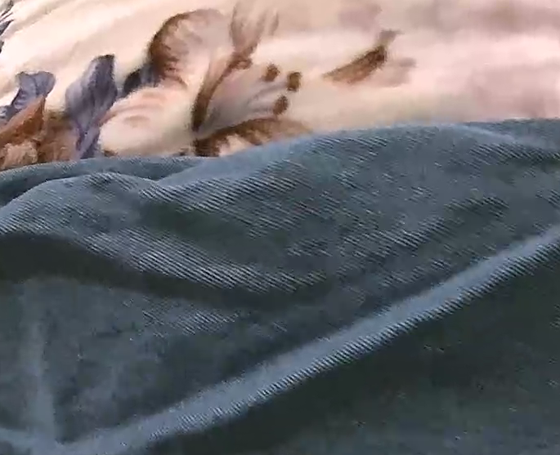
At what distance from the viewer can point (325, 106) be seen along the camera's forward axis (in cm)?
18.4

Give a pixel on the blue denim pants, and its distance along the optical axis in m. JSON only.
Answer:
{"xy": [459, 335], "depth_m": 0.131}

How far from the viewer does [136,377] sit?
162 millimetres

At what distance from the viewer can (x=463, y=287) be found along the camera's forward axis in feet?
0.432

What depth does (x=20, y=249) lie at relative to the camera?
7.37 inches

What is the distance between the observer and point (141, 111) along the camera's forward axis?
0.698 feet

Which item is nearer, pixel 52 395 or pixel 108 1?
pixel 52 395

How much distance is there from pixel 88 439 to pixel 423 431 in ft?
0.406

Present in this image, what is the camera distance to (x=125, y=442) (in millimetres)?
159

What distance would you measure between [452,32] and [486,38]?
14 mm

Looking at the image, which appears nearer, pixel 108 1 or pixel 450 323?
pixel 450 323

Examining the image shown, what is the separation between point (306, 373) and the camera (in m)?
0.142

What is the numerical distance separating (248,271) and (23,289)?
11.0 cm

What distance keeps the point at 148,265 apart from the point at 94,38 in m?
0.158

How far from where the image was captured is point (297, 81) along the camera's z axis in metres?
0.193

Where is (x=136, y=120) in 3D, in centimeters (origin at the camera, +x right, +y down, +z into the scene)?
(-6.5, -5.0, 21.1)

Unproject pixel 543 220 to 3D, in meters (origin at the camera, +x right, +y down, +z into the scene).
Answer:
(0.076, -0.005, 0.130)
